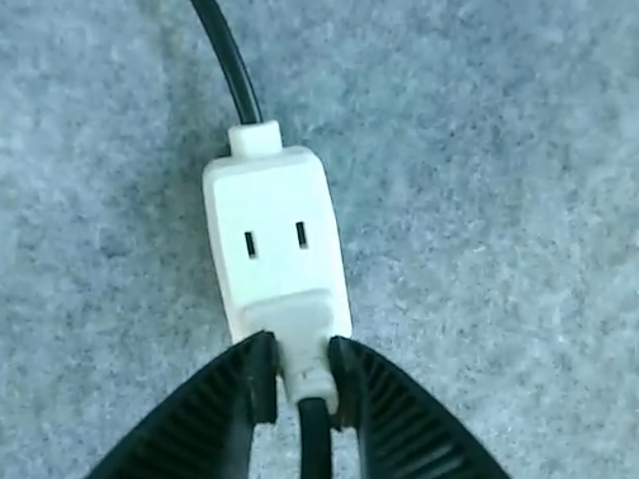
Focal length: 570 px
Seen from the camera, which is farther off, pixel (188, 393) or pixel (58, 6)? pixel (58, 6)
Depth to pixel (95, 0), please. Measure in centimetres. 16.1
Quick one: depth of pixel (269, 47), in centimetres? 17.6
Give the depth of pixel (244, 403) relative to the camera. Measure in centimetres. 10.6
